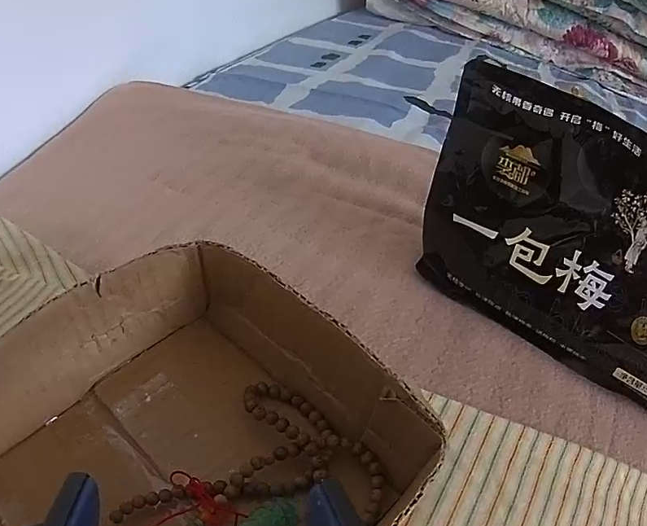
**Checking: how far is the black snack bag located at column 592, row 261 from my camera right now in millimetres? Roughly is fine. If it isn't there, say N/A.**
Approximately 279 mm.

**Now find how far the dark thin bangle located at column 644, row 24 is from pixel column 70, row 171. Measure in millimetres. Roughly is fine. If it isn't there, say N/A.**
N/A

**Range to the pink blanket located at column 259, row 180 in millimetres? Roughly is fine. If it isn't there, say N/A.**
Approximately 424 mm.

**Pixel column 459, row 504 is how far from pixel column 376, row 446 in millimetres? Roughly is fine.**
Approximately 56 mm.

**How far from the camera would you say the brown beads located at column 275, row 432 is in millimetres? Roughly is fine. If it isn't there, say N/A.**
Approximately 235 mm.

